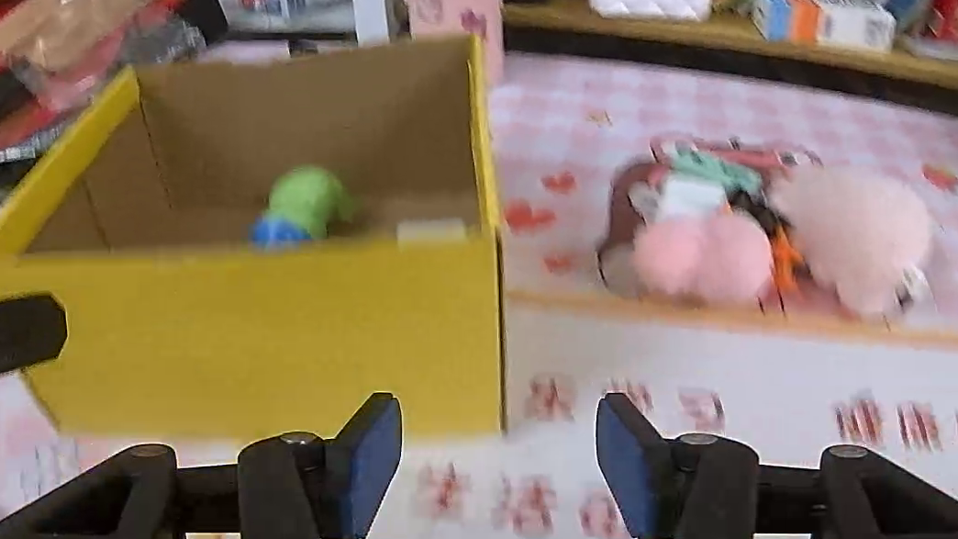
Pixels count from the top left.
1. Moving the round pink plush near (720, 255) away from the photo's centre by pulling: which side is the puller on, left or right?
right
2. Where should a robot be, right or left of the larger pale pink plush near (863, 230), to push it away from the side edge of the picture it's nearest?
right
